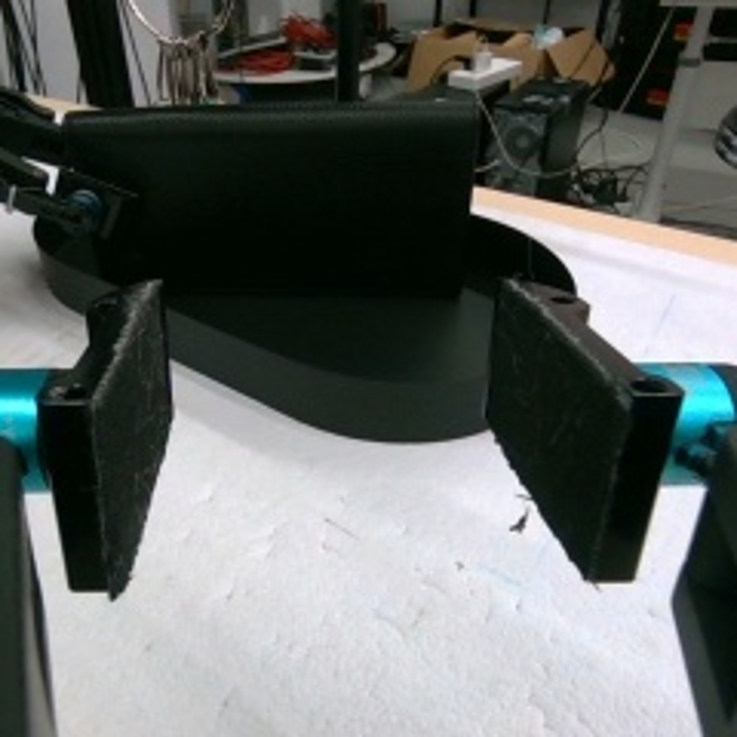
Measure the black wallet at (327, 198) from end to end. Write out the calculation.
True span ≈ 16.1 cm
Edges: (130, 198), (468, 198)
Apparent span = 468 - 130 = 338 px
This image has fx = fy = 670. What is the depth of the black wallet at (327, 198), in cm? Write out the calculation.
Distance from the camera = focal length × true span / apparent span = 670 × 16.1 / 338 = 31.9 cm
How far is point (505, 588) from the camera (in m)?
0.204
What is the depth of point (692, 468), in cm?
8.2
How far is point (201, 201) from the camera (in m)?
0.323
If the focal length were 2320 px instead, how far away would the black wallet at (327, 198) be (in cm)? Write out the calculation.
Distance from the camera = focal length × true span / apparent span = 2320 × 16.1 / 338 = 110.5 cm
